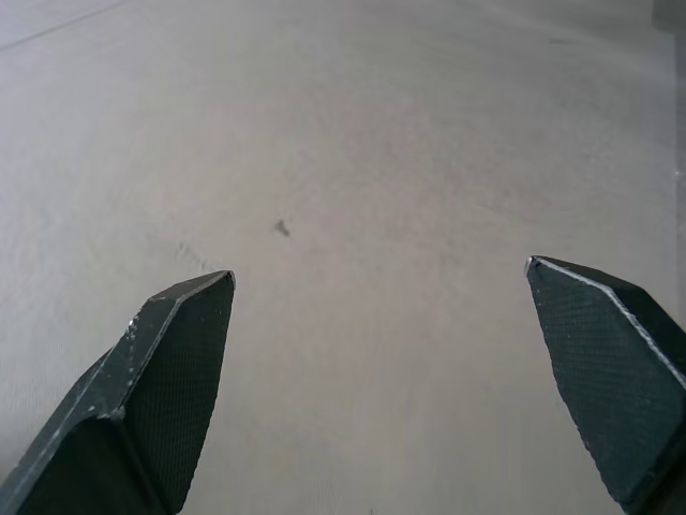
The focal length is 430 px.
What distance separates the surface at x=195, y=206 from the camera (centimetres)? About 18.8 cm.
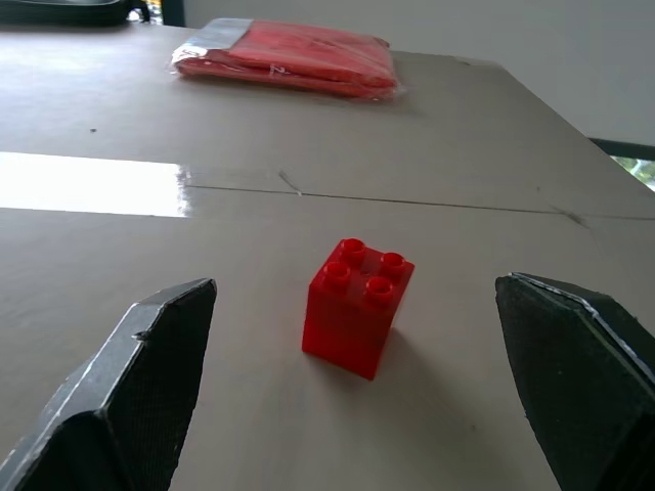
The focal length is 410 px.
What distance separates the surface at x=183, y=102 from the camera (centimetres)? About 36.2 cm.
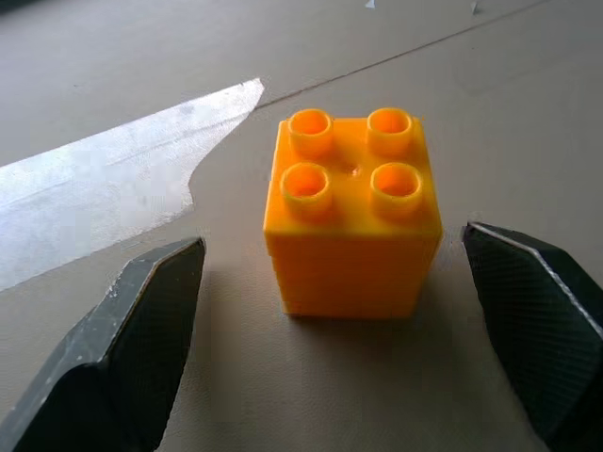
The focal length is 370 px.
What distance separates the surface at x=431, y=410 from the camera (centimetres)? About 8.1 cm.
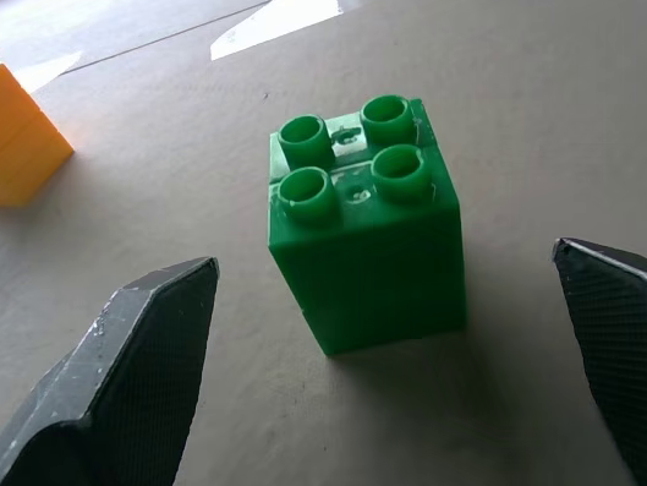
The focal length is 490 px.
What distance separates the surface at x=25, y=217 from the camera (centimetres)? About 19.3 cm.
